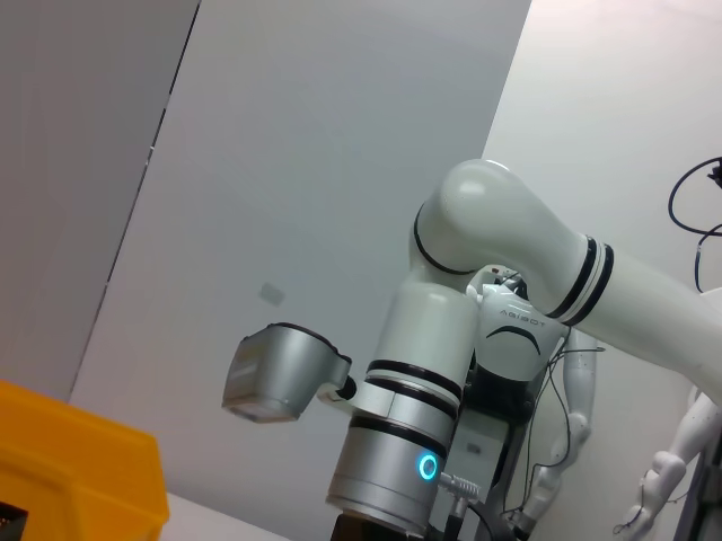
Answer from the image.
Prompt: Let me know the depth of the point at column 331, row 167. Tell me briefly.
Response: About 2.9 feet.

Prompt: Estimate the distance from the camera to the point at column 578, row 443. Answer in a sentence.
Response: The depth is 7.5 feet.

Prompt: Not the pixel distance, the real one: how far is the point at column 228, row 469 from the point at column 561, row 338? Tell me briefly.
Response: 5.9 feet or so.

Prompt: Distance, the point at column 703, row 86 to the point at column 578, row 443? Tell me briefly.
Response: Best guess: 4.7 feet.

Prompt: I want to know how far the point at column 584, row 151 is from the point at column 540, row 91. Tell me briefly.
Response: About 0.9 feet, straight-line.

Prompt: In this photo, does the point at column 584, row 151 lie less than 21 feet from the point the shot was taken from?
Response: yes

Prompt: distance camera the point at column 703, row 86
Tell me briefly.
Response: Close to 8.5 feet.

